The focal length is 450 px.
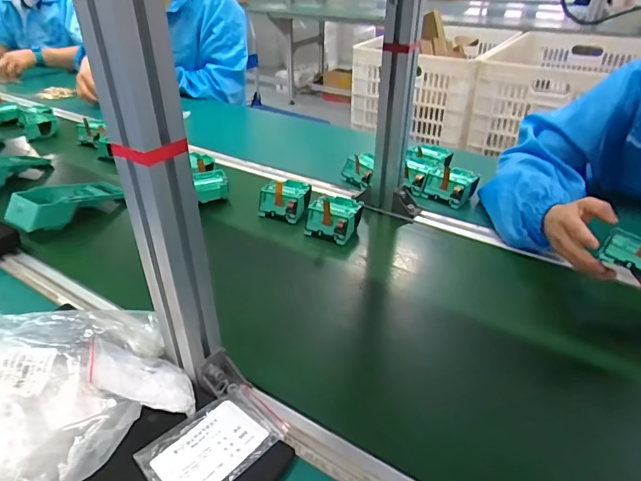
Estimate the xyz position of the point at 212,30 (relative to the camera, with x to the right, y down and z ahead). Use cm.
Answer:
(-31.5, -60.8, 131.5)

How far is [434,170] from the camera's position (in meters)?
0.810

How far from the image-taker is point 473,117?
60.61 inches

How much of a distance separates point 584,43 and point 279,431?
6.480 ft

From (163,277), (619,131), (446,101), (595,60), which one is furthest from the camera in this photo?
(595,60)

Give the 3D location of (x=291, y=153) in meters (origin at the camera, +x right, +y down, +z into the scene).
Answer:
(-0.124, -0.361, 1.893)

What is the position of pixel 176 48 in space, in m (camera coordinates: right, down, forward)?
(-0.431, -0.573, 1.348)

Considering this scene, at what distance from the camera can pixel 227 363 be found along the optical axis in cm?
46.3

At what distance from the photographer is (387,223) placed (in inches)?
30.57

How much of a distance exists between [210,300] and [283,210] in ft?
1.125

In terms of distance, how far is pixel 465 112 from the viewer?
1.548m

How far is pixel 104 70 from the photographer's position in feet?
0.975

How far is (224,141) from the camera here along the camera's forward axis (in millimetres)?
1498

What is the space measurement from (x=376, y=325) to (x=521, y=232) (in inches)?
10.21

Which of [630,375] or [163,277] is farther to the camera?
[630,375]

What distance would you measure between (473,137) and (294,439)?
1.365m

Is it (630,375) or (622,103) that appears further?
(622,103)

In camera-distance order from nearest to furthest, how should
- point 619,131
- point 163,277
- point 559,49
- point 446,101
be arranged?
1. point 163,277
2. point 619,131
3. point 446,101
4. point 559,49

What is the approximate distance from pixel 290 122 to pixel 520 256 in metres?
1.354

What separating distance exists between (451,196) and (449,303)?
206 mm

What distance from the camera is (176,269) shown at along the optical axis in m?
0.379

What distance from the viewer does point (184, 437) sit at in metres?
0.402

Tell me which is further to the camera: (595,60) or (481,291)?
(595,60)
